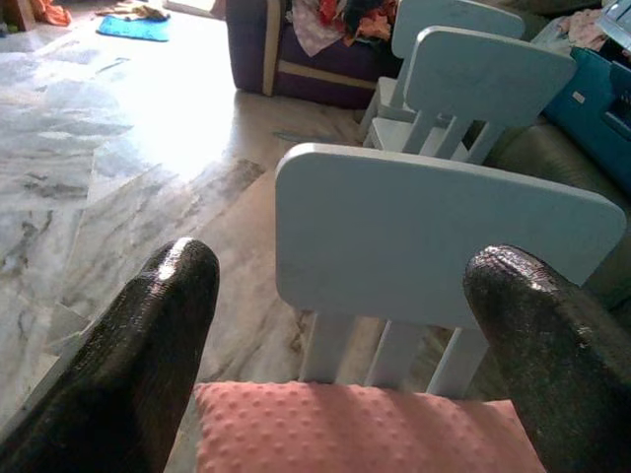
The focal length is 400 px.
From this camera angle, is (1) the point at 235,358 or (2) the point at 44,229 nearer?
(1) the point at 235,358

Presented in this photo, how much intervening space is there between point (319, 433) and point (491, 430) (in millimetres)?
208

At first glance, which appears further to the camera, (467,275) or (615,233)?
(615,233)

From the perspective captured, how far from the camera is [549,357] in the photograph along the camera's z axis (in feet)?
0.236

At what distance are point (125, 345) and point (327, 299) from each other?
375 millimetres

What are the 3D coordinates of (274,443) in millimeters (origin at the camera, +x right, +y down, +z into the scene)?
(-46, 221, 414)

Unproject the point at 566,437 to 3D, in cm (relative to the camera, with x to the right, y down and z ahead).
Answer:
(4.3, 3.5, 6.8)

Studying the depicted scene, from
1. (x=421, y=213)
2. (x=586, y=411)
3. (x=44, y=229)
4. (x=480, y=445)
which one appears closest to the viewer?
(x=586, y=411)

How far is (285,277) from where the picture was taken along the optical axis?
1.359ft

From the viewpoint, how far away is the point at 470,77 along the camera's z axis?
2.850ft

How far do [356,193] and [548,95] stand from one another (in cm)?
77.8

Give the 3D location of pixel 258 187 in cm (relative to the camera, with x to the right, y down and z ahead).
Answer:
(-19.7, -14.9, 131.4)

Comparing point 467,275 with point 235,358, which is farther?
point 235,358

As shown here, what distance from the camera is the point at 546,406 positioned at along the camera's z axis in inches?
2.87

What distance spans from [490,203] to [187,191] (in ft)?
3.387

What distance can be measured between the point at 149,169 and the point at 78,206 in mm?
251

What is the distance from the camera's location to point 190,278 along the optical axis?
8.4 centimetres

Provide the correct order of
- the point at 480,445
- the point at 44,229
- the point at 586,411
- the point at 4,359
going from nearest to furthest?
1. the point at 586,411
2. the point at 480,445
3. the point at 4,359
4. the point at 44,229

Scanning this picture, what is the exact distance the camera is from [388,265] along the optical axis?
0.410 metres

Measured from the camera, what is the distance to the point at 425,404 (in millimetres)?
479

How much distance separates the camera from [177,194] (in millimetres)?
1217

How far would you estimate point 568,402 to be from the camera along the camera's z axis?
2.65 inches

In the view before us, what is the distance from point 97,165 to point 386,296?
115.8 centimetres
